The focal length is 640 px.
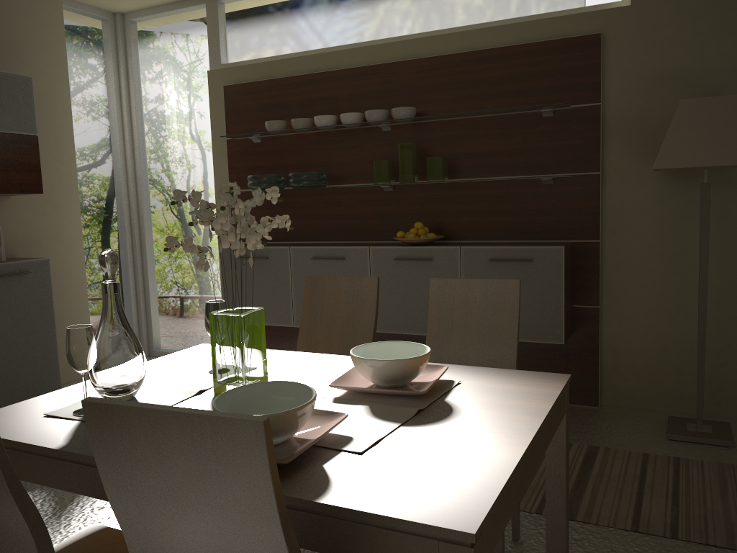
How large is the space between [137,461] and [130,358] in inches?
30.1

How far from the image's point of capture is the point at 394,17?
4424 millimetres

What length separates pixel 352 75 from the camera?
4443mm

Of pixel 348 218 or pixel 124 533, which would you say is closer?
pixel 124 533

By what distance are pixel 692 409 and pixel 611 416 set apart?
471mm

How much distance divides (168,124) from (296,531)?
15.9 ft

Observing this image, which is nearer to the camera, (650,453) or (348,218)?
(650,453)

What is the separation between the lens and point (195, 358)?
2.29m

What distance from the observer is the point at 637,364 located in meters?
3.89

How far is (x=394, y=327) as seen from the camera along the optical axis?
4.15m

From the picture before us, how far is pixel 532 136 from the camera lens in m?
3.96

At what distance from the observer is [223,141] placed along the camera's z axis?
5.04m

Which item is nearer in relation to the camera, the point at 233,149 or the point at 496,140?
the point at 496,140

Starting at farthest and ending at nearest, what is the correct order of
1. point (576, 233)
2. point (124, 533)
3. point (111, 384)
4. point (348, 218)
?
point (348, 218) → point (576, 233) → point (111, 384) → point (124, 533)

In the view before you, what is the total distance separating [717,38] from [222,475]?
368 centimetres

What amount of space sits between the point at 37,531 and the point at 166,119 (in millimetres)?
4716

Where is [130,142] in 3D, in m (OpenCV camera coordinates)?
(-2.07, -1.17, 5.57)

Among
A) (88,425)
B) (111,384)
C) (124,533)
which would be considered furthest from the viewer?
(111,384)

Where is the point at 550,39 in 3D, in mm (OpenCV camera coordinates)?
(1098, -1423, 3842)

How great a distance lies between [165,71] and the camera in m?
5.36

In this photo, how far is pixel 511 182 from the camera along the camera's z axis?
405cm

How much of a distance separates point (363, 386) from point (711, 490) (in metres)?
1.93

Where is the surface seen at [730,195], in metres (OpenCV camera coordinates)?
(2.02, -0.45, 3.57)
